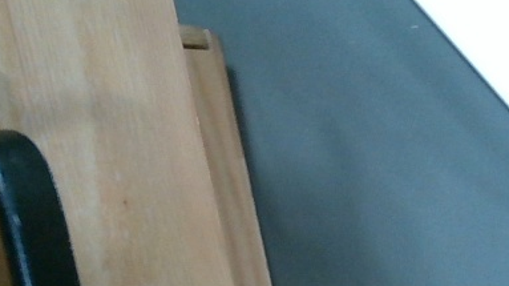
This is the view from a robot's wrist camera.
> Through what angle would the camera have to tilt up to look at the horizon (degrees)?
57
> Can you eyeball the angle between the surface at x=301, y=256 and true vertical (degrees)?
90
